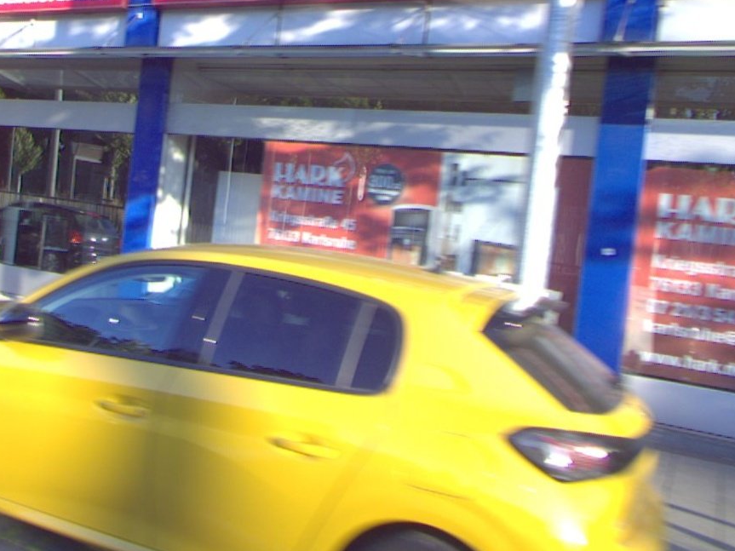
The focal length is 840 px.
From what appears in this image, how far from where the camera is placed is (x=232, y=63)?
983cm

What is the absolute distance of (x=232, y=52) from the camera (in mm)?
8005

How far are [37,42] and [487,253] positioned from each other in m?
6.05

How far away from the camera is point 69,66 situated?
10985mm

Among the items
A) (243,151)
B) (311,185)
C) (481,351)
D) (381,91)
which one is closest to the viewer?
(481,351)

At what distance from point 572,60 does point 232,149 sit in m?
6.91

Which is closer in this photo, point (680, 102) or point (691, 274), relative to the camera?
point (691, 274)

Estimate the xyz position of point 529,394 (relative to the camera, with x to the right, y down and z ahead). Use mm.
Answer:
(524, 381, 2984)

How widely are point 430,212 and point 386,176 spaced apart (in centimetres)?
59

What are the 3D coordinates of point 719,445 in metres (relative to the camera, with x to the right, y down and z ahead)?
(2.79, 1.32, 7.54)

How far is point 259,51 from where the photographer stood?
7.93m

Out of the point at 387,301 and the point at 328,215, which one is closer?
the point at 387,301

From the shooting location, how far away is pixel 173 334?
10.8 ft

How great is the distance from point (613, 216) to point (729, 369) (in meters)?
1.50

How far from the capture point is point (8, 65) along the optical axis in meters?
11.4

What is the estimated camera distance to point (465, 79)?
901 centimetres

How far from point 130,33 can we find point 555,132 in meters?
6.26

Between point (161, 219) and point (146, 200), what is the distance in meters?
0.28

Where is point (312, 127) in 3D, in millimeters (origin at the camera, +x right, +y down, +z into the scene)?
(-595, -1515, 8940)

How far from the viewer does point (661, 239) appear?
25.7ft

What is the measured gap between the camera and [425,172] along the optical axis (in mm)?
8579

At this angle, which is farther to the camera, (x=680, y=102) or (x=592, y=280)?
(x=680, y=102)

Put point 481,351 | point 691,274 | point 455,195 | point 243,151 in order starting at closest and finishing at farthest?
point 481,351
point 691,274
point 455,195
point 243,151
